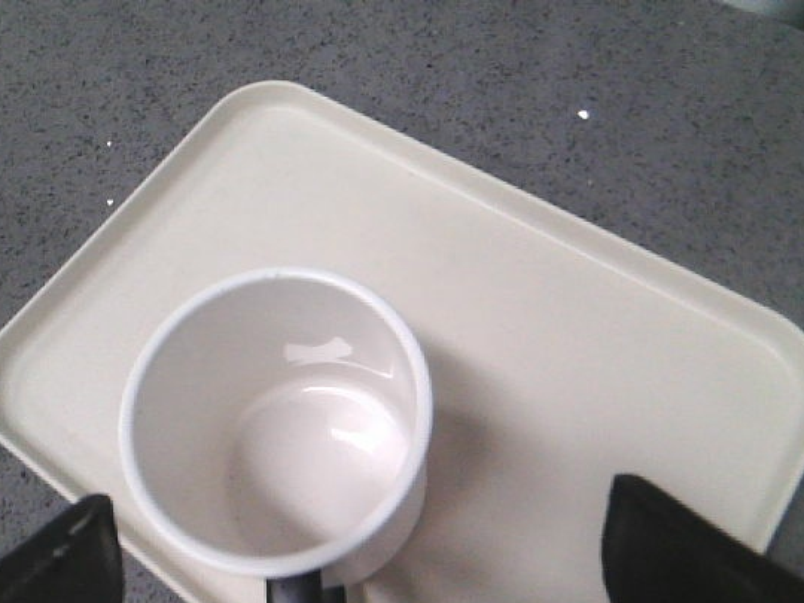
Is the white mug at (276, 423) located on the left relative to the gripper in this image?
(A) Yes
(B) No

(A) Yes

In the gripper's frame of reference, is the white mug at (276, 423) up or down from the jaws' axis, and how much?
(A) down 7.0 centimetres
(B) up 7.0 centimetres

(A) down 7.0 centimetres

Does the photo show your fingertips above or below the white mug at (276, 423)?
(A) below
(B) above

(A) below

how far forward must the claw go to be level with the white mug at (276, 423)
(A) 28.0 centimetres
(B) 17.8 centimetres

(B) 17.8 centimetres

